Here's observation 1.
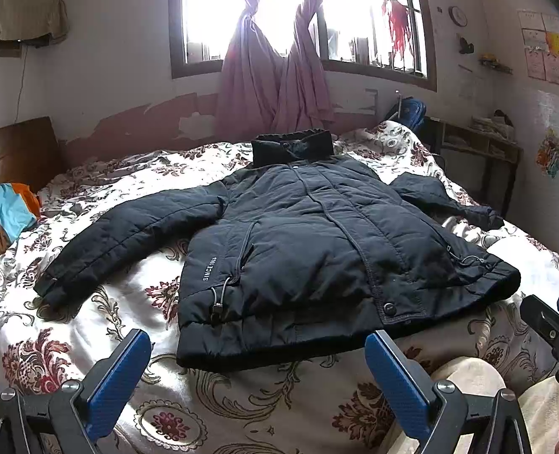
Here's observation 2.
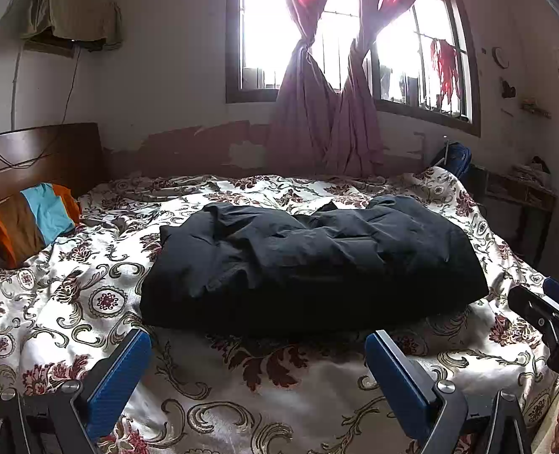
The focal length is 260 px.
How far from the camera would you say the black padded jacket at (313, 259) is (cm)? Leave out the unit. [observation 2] 31.3
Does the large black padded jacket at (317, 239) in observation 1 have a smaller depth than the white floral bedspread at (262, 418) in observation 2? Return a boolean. False
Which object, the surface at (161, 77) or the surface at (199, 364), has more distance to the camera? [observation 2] surface at (161, 77)
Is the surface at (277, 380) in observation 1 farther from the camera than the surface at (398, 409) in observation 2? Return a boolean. True
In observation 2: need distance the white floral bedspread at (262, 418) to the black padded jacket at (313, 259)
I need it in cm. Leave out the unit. 19.3
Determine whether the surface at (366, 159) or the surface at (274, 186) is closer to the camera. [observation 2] surface at (274, 186)
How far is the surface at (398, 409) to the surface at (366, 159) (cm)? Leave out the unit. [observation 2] 149.2
